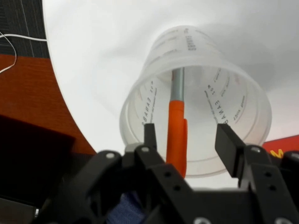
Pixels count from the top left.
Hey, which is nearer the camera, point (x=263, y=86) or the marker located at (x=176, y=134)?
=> The marker located at (x=176, y=134)
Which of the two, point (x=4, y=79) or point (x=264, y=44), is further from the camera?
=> Point (x=4, y=79)
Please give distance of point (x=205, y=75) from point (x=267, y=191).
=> 6.9 in
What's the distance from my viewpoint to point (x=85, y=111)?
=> 11.3 in
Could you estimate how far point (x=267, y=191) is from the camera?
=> 3.4 in
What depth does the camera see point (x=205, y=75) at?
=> 9.7 in
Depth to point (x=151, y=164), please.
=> 4.3 in
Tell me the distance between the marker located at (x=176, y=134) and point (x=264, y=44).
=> 5.4 in
